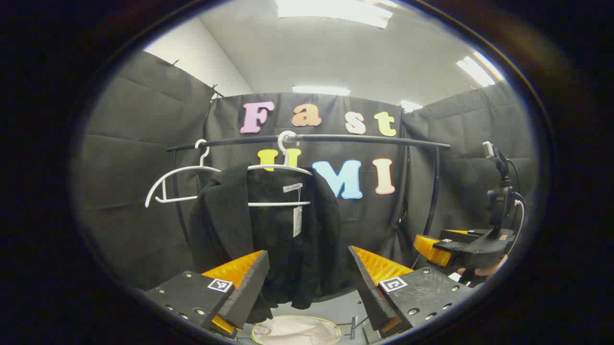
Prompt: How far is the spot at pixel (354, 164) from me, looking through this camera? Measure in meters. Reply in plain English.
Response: The spot at pixel (354, 164) sits 1.035 metres from the camera.

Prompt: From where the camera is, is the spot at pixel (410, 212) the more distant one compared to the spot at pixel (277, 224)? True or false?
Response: true

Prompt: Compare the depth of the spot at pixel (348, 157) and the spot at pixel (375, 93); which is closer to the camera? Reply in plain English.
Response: Depth-wise, of the spot at pixel (348, 157) and the spot at pixel (375, 93), the nearer is the spot at pixel (348, 157).

